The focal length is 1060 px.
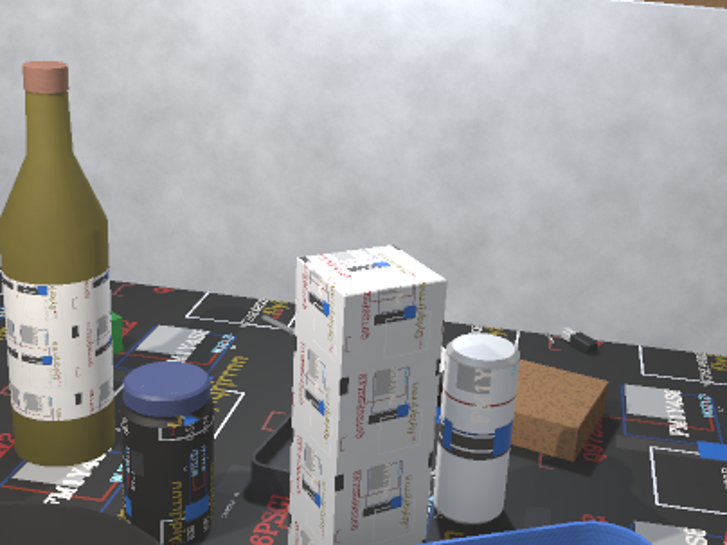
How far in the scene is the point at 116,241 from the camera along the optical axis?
4.177 feet

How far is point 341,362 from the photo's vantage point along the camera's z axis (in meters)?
0.621

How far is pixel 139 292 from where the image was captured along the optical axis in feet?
3.798

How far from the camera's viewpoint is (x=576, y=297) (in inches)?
46.59

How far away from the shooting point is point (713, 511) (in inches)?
31.77

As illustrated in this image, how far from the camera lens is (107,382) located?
83.5cm

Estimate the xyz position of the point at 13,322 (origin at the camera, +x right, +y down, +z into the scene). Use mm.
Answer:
(-256, 37, 796)

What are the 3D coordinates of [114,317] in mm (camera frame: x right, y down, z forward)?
(-231, 42, 1007)

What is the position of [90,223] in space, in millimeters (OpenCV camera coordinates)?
(-196, -35, 781)

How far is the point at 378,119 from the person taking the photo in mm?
1158

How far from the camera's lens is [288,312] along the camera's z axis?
1127 millimetres

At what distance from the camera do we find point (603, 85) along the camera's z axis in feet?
3.596
